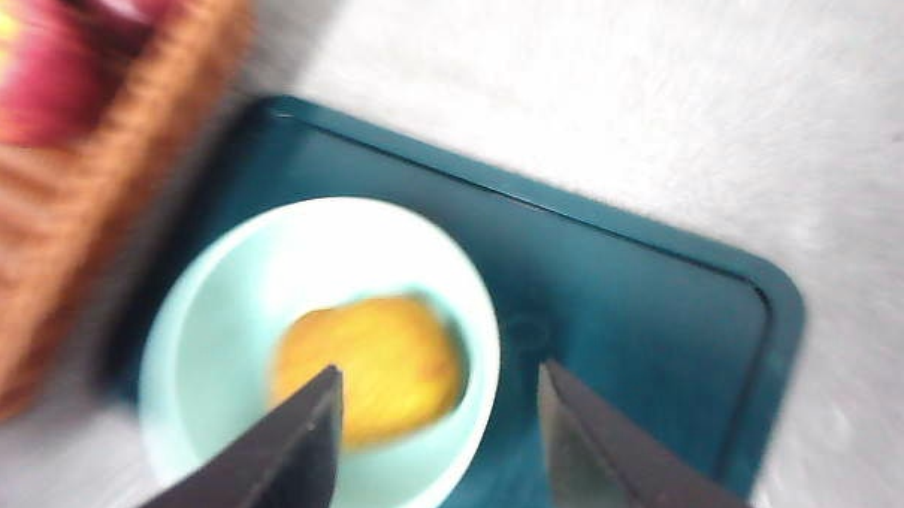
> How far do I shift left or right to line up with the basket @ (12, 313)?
6.2 in left
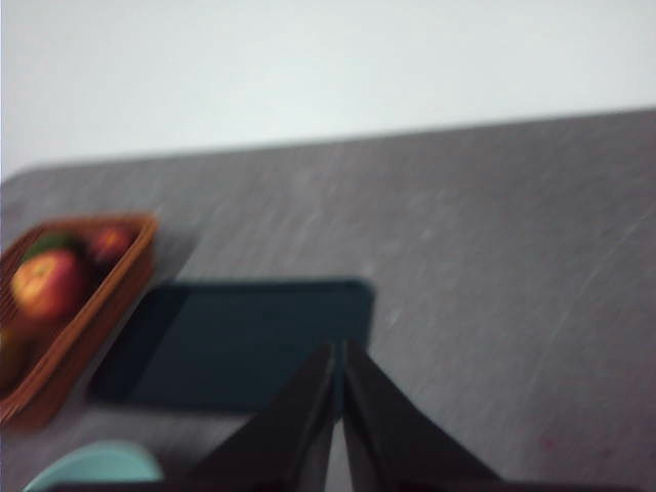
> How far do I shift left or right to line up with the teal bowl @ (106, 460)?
6.6 in left
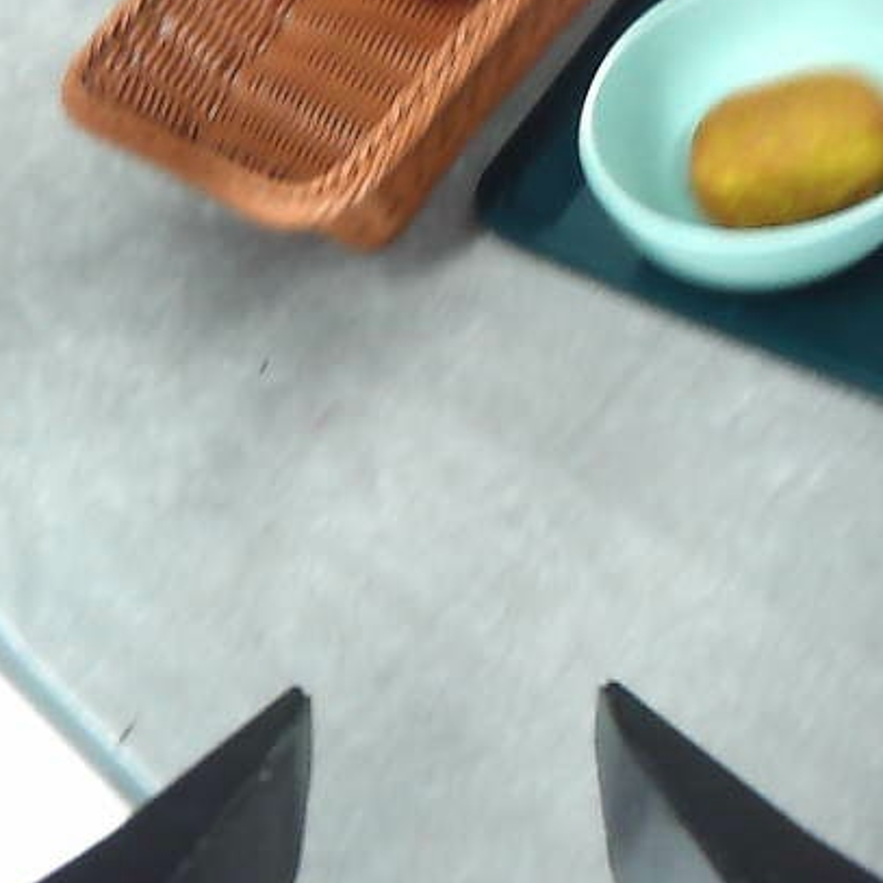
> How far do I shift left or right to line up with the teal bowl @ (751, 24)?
4.3 in right
